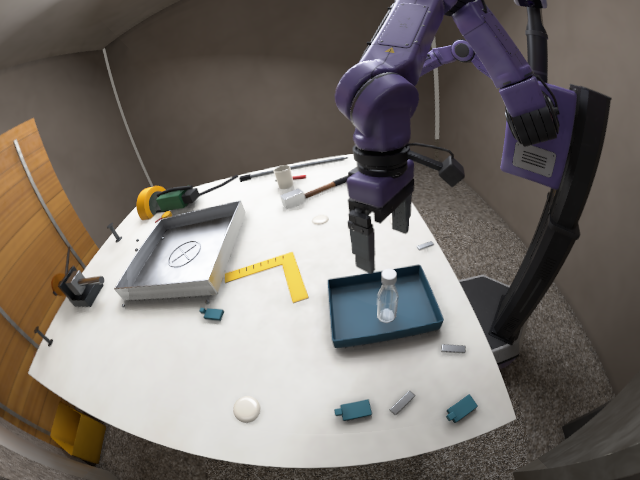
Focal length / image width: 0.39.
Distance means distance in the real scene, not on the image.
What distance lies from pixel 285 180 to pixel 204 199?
45.1 cm

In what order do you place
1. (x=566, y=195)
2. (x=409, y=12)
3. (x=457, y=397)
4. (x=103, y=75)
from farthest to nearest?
1. (x=103, y=75)
2. (x=566, y=195)
3. (x=457, y=397)
4. (x=409, y=12)

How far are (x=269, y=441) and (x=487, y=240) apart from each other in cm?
189.9

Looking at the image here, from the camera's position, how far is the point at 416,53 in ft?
0.676

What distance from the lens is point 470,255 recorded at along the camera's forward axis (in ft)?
4.981

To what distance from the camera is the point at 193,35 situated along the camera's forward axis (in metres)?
1.763

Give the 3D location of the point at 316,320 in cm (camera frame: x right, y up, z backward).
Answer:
(-0.8, -17.3, -51.1)

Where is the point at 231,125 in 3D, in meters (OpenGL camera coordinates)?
(-1.011, 1.308, -2.492)

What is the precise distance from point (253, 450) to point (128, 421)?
32.4cm

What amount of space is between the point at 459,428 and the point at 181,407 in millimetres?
525

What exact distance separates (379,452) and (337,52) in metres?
2.881

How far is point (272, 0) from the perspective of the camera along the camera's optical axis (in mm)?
1628

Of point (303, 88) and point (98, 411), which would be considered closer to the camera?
point (98, 411)

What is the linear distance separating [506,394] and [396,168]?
1.431ft

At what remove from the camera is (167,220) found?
921 millimetres

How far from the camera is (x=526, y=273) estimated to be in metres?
0.620

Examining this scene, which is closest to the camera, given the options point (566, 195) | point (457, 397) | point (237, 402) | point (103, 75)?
point (457, 397)

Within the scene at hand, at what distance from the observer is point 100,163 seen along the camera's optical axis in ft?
6.334

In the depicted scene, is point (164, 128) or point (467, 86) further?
point (164, 128)

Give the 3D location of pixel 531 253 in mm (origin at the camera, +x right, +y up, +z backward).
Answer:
(714, -46, -619)

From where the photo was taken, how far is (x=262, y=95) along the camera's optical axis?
7.571 ft

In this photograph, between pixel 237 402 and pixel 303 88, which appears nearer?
pixel 237 402

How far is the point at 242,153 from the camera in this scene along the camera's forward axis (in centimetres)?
271.8
